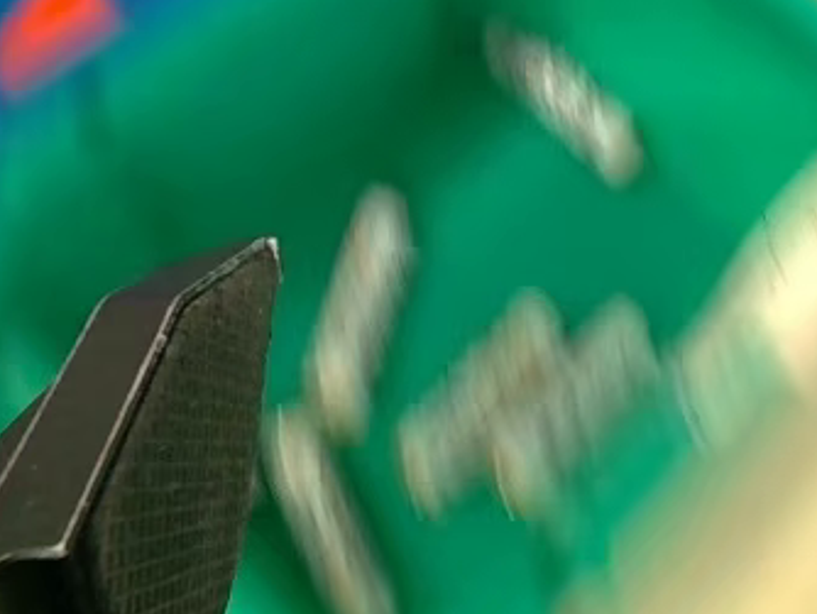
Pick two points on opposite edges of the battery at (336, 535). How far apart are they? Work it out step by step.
Physical size ≈ 1.2 cm
Edge pixels: (302, 552), (359, 525)
Apparent size = √((359 - 302)² + (552 - 525)²) = 63 px
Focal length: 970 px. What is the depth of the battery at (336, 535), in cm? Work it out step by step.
Distance from the camera = focal length × physical size / apparent size = 970 × 1.2 / 63 = 18.5 cm
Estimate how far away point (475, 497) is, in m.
0.200
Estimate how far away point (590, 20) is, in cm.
22.8
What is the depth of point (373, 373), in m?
0.210
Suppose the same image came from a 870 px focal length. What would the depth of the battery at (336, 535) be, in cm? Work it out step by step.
Distance from the camera = focal length × physical size / apparent size = 870 × 1.2 / 63 = 16.6 cm
